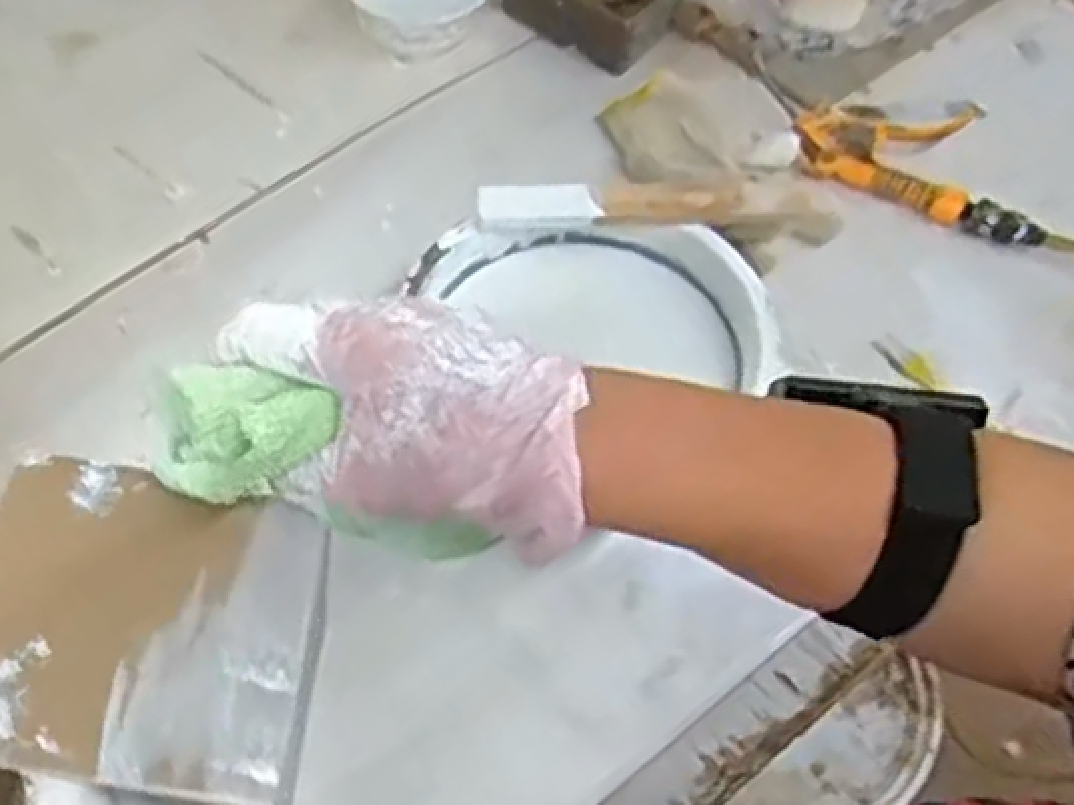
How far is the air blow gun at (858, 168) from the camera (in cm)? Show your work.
Edges: (795, 132), (1046, 230)
Physical span ≈ 19.9 cm
Span in the image = √((1046 − 795)² + (230 − 132)²) = 269 px
Focal length ≈ 1140 px
Distance = focal length × physical span / span in the image = 1140 × 19.9 / 269 = 84.3 cm
